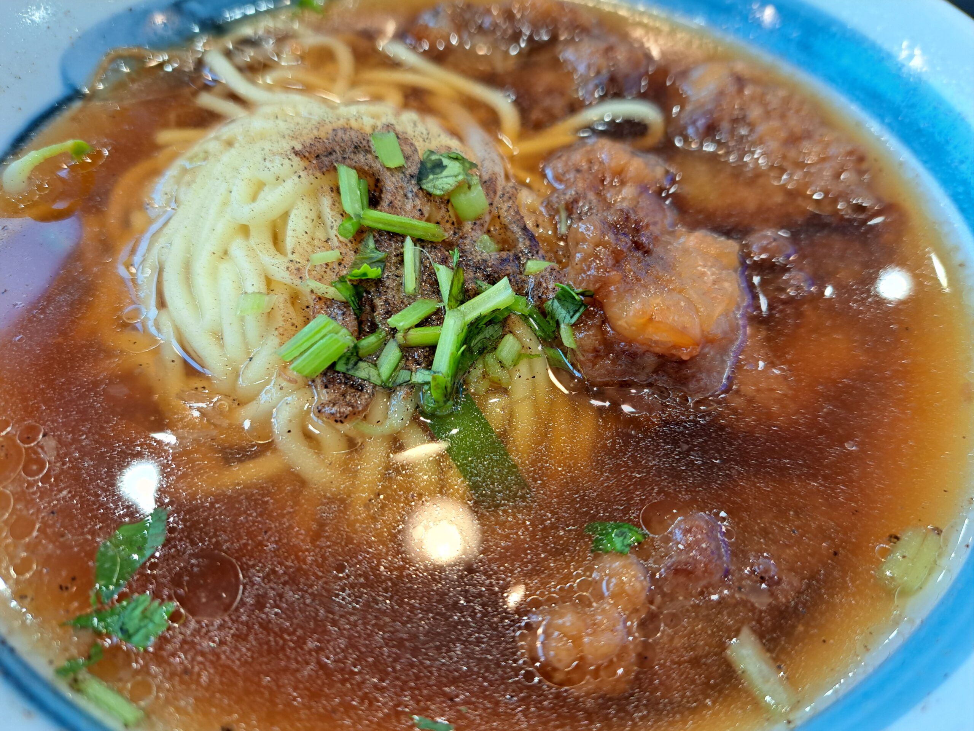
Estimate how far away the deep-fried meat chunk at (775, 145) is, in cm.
14.0
